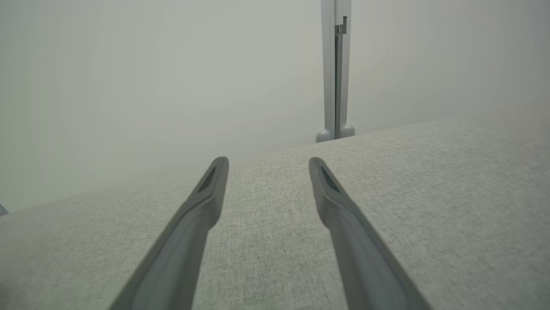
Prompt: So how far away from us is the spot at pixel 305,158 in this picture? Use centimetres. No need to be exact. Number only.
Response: 24

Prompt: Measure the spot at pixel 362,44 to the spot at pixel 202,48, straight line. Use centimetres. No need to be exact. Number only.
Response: 36

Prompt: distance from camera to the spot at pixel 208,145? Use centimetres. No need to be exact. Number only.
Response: 55

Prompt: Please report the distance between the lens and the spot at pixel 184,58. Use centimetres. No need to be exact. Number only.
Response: 45

